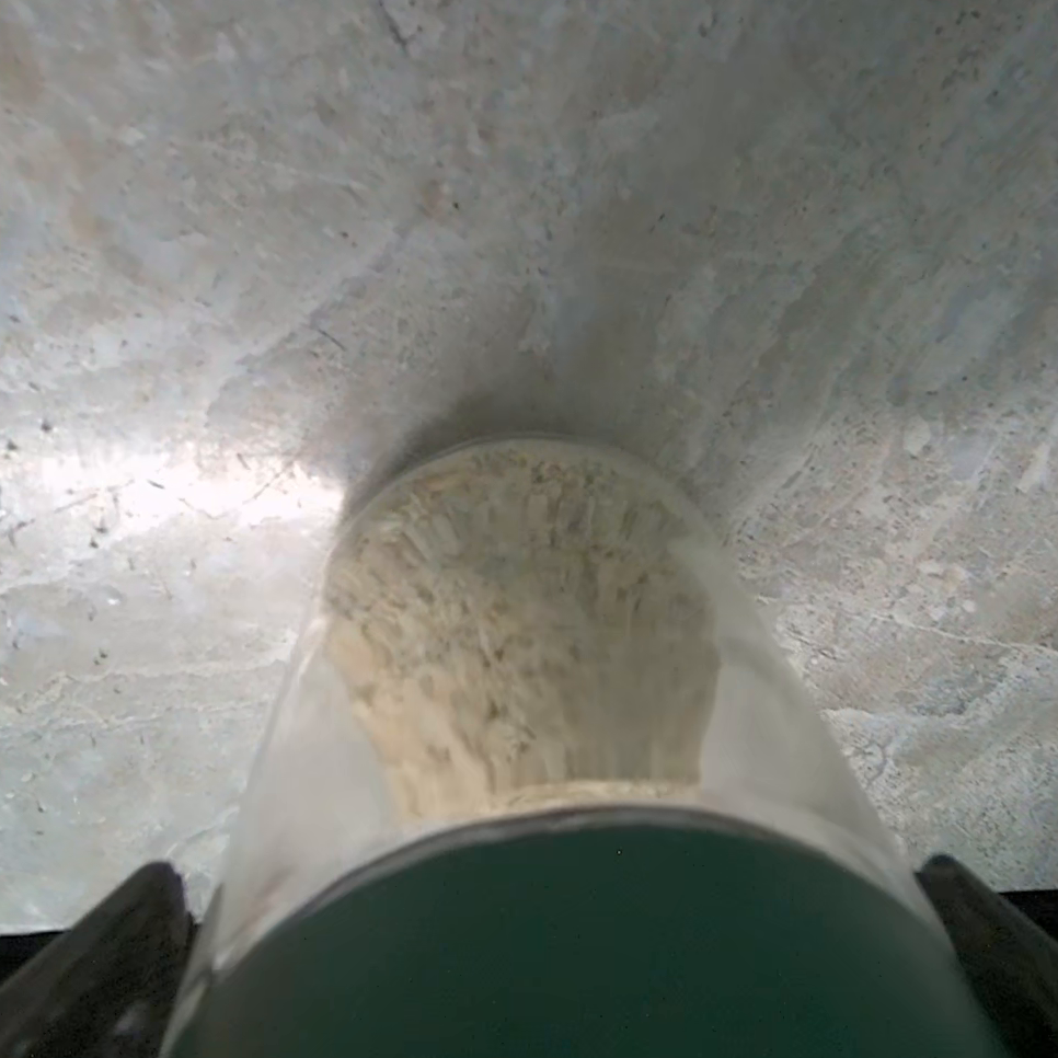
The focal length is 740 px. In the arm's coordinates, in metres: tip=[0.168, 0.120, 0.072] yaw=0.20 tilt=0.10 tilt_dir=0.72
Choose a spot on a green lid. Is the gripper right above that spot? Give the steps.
Green lid: pixel (608, 1032)
Where the gripper would land: (505, 585)
Offset right in the image ≈ 0.003 m
Offset up in the image ≈ 0.030 m, ignoring height (the point only appears below the landing spot because of the viewpoint)
Image right, in the arm's axes = (cos(yaw), sin(yaw)) = (cos(0.20), sin(0.20)) = (0.980, 0.199)
Image up, in the arm's axes = (-sin(yaw), cos(yaw)) = (-0.199, 0.980)
Move = offset right × image right + offset up × image up = 0.003 × (0.980, 0.199) + 0.030 × (-0.199, 0.980) = (-0.003, 0.030) m
New position = tip + move = (0.168, 0.120) + (-0.003, 0.030) = (0.165, 0.150) m
Distance to move = √((-0.003)² + 0.030²) = 0.030 m
Lined up (within 0.02 m)? 0.030 ≥ 0.02, so no
